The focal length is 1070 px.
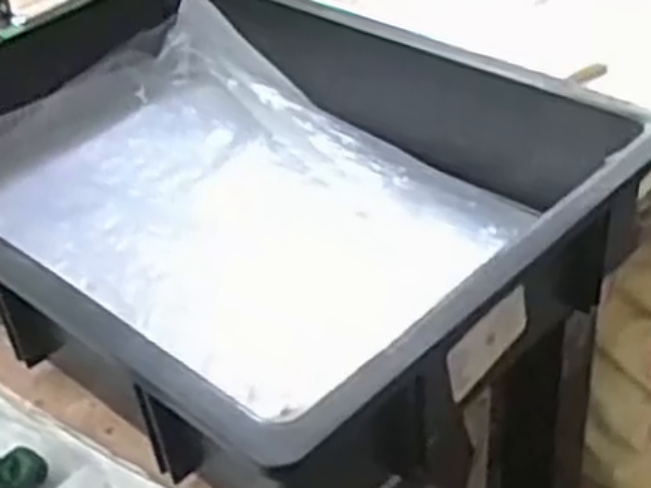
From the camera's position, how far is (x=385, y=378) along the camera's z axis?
0.452 meters

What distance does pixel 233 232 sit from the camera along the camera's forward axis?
670 millimetres

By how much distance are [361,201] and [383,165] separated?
0.035 m

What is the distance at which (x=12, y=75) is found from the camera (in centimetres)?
76.4

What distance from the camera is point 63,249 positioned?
66.4 centimetres

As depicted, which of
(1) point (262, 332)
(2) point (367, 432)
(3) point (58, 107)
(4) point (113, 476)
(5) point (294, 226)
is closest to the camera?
(2) point (367, 432)

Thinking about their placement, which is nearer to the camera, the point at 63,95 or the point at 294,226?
the point at 294,226

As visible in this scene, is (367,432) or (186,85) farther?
(186,85)

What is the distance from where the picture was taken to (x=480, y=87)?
72.0 cm

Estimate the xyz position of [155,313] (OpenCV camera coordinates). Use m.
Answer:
(-0.098, 0.040, 0.624)

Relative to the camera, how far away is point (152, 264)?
2.143ft

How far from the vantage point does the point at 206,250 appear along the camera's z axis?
25.98 inches

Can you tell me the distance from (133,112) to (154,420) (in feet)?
1.197

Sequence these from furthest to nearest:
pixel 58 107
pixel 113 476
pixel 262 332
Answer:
pixel 58 107 → pixel 262 332 → pixel 113 476

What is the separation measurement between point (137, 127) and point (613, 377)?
1.977 feet

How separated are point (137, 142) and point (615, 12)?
457 millimetres

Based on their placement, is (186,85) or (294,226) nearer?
(294,226)

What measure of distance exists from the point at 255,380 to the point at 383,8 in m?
0.497

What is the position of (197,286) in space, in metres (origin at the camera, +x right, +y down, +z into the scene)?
(-0.076, 0.025, 0.637)

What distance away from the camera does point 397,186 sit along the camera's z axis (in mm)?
683

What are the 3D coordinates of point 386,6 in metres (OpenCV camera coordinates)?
(0.056, -0.218, 0.976)

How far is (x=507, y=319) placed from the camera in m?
0.534

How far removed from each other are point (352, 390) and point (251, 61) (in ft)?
1.317
